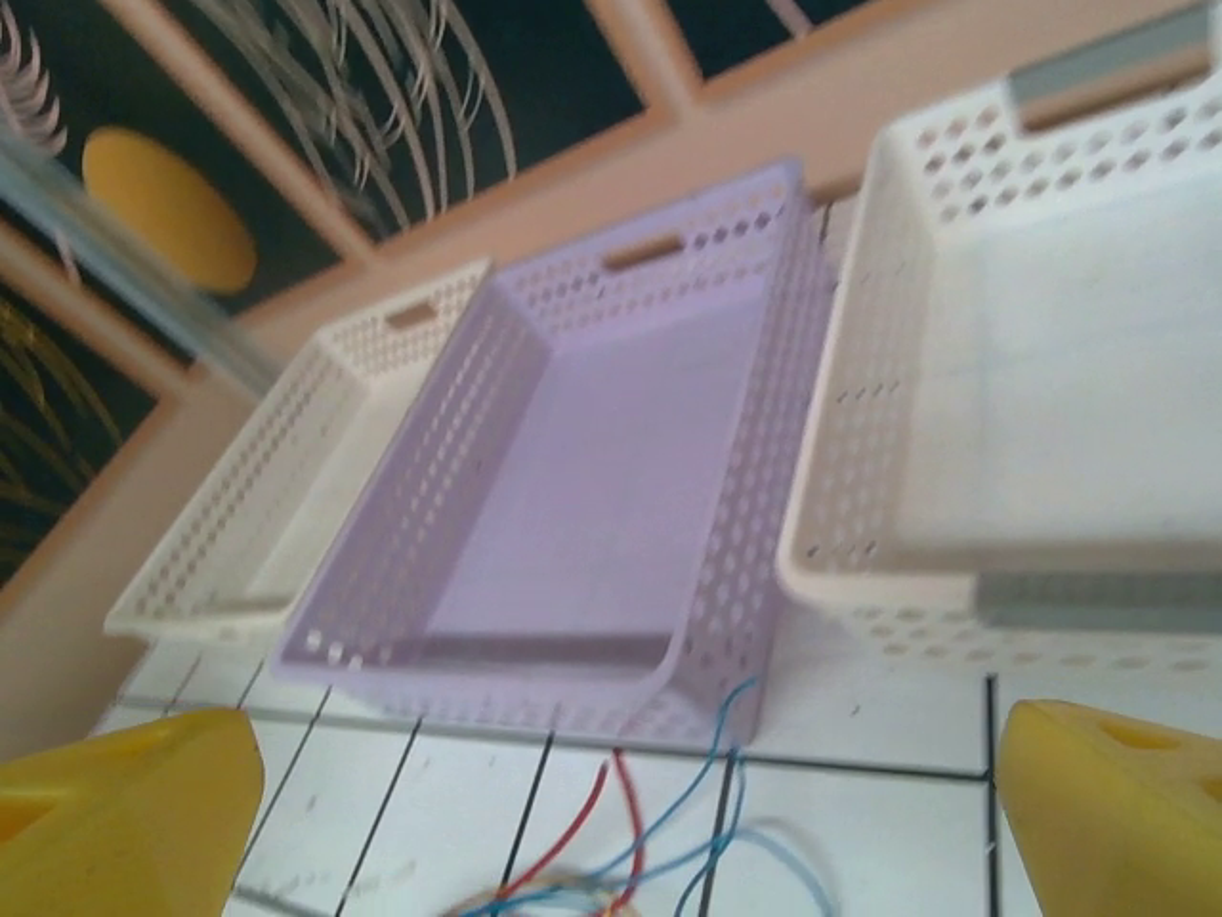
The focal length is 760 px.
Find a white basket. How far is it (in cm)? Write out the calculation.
Position in the image: (222, 581)
Opposite edges: (183, 638), (443, 277)
Size in the image = √((443 - 183)² + (638 - 277)²) = 445 px
Actual size ≈ 34.4 cm
Distance = focal length × actual size / size in the image = 760 × 34.4 / 445 = 58.8 cm
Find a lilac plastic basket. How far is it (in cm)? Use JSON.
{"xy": [548, 562], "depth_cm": 45.2}
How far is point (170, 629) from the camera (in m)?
0.52
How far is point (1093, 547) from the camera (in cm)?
28.6
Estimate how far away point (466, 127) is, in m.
0.58
